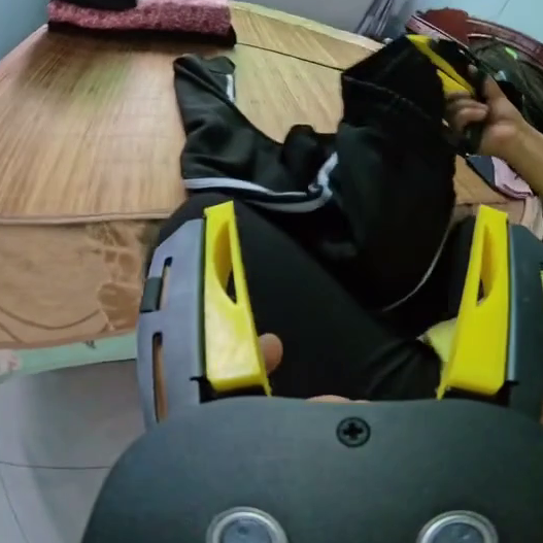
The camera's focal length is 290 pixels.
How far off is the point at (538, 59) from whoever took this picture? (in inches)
37.9 in

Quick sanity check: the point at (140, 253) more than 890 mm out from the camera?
No

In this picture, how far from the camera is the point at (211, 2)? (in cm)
67.0 cm

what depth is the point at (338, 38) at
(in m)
1.374 m

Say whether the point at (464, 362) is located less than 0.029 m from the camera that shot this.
No

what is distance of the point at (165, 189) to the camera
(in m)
0.427 m

